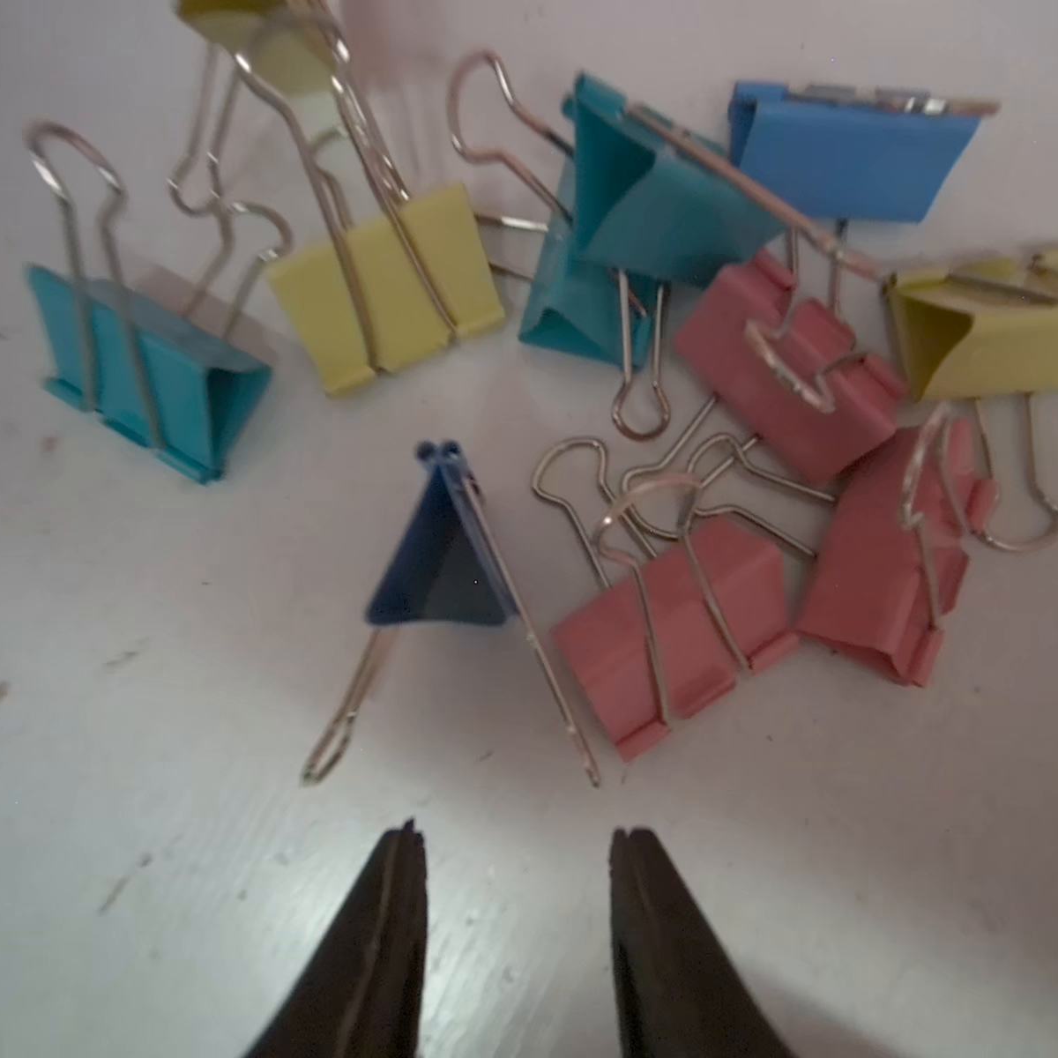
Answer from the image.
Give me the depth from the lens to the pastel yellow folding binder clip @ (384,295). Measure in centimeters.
Maybe 14.7 centimeters.

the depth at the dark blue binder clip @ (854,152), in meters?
About 0.146 meters from the camera.

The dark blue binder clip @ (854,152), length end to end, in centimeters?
around 5.3 centimeters

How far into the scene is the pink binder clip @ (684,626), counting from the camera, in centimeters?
Around 13.7 centimeters.

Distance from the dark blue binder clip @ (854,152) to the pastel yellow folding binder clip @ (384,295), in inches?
approx 4.8 inches

